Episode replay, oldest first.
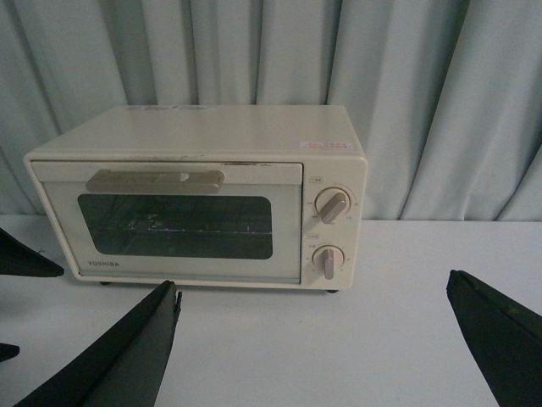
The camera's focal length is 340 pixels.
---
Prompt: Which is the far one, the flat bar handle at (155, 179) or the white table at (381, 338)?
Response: the white table

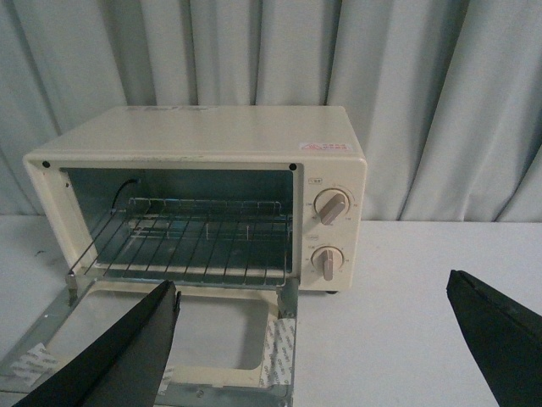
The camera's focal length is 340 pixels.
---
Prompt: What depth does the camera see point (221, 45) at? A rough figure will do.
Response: approx. 0.45 m

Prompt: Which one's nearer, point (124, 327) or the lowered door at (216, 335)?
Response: point (124, 327)

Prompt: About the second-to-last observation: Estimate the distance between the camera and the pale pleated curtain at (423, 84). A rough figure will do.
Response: approx. 0.48 m

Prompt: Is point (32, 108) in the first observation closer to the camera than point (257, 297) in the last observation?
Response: no

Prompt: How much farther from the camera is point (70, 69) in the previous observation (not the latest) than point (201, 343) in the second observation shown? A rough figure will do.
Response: 0.08 m

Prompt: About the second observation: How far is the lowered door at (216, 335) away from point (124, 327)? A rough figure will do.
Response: approx. 0.34 m

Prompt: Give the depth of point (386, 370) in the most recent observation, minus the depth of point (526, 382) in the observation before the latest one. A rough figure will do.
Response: 0.28 m

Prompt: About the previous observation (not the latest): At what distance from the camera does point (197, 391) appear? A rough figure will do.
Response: approx. 0.34 m

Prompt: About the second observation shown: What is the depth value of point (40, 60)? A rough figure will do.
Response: approx. 0.47 m

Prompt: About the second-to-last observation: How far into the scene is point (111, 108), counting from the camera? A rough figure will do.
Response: approx. 0.51 m

